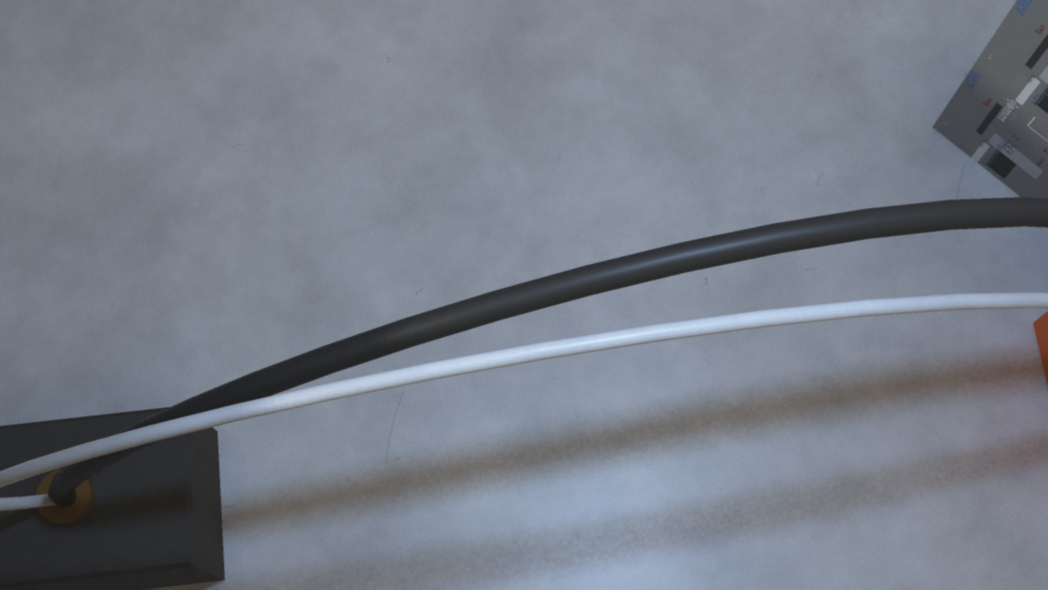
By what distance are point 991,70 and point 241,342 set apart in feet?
1.236

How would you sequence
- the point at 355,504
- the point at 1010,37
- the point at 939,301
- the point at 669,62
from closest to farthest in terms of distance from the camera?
the point at 939,301 → the point at 1010,37 → the point at 355,504 → the point at 669,62

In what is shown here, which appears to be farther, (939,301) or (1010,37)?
(1010,37)

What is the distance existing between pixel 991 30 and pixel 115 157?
1.505 ft

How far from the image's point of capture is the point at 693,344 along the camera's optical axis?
682mm

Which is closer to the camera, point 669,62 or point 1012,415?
point 1012,415

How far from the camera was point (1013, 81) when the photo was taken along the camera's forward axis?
2.078 ft

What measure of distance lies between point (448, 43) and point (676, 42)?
12.0 cm

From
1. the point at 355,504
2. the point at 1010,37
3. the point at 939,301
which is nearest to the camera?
the point at 939,301

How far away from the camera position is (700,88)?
0.722 m

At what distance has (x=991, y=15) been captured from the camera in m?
0.733

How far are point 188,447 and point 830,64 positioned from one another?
37.7cm

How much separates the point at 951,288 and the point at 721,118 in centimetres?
14.3

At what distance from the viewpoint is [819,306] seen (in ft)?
1.332

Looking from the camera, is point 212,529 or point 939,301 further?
point 212,529

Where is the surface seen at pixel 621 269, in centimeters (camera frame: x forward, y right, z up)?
(42.4, 3.0, 0.8)

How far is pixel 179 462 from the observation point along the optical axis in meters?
0.603

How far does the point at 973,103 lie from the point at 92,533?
1.478 feet

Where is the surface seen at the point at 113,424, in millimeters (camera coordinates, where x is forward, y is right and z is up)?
(609, -179, -57)

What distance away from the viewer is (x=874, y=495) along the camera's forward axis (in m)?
0.660

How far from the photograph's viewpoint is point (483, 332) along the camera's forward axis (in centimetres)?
68.5

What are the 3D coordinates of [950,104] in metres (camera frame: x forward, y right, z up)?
(0.686, 0.209, 0.094)

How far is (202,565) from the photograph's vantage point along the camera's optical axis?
60.6 centimetres
